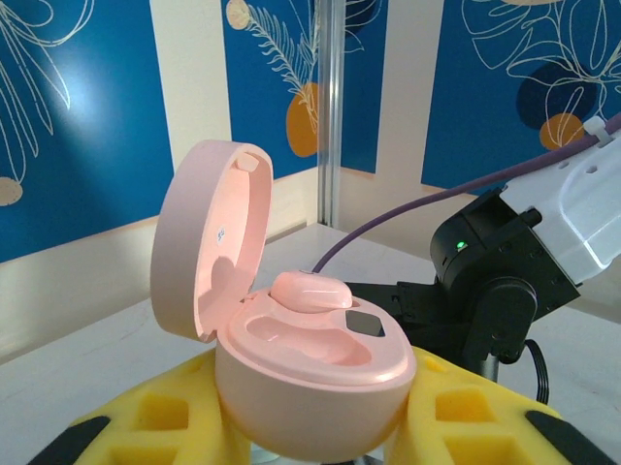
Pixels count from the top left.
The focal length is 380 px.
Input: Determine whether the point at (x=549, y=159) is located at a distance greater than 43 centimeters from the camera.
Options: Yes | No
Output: No
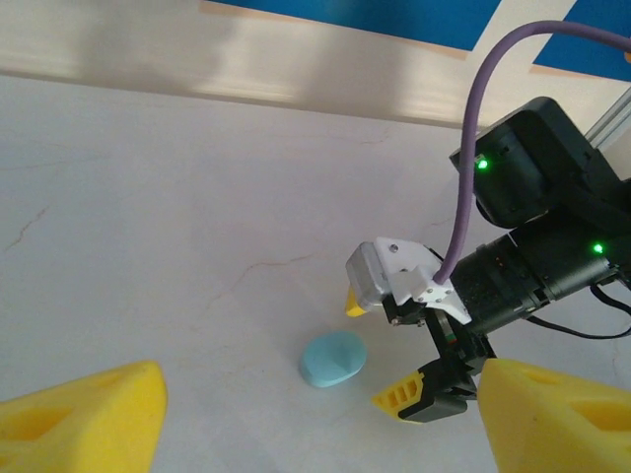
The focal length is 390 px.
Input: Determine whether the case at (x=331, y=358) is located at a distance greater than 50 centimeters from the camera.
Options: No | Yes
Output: No
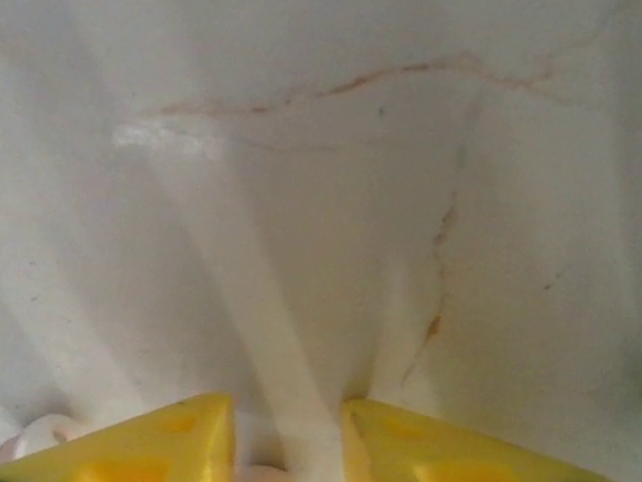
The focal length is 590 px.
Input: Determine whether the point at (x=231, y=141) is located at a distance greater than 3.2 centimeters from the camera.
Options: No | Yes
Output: Yes
